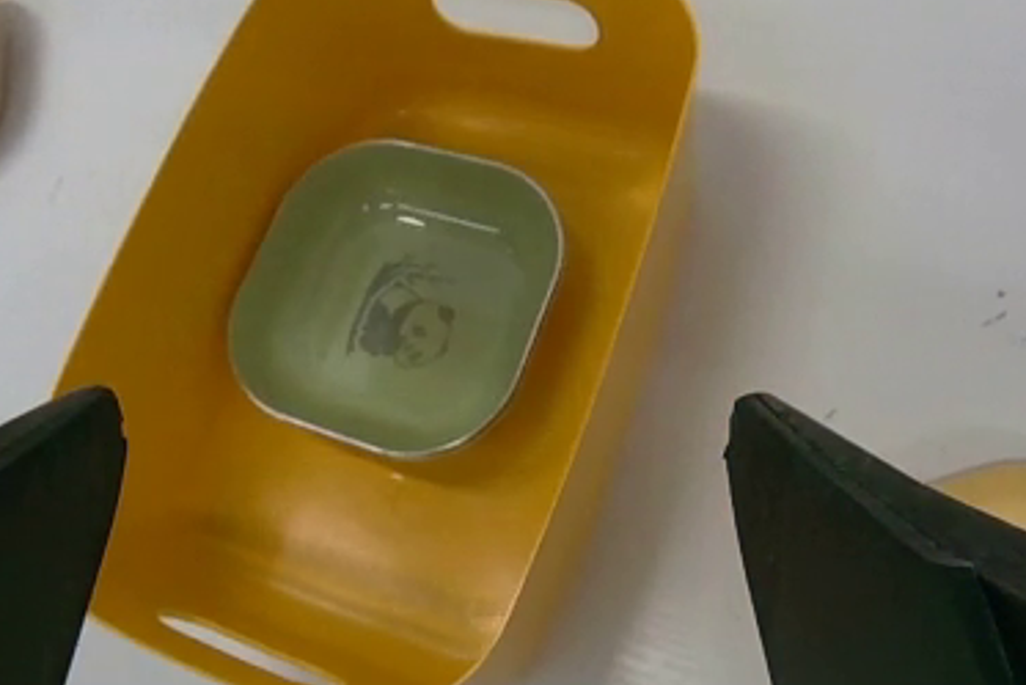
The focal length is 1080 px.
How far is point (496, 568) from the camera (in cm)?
46.5
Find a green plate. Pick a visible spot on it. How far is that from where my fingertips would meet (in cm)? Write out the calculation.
Where the fingertips would meet: at (419, 417), depth ≈ 14.9 cm
Green plate: at (397, 287), depth ≈ 51.9 cm
Forward = object depth - fingertip depth = 51.9 - 14.9 = 37.0 cm
Right of the fingertips ≈ -2.5 cm
Down from the fingertips ≈ -1.5 cm
Distance = √(forward² + right² + down²) = √(37.0² + (-2.5)² + (-1.5)²) = 37.1 cm
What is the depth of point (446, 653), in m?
0.455
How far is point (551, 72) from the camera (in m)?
0.516
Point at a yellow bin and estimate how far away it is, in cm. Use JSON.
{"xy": [312, 573], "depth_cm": 48.6}
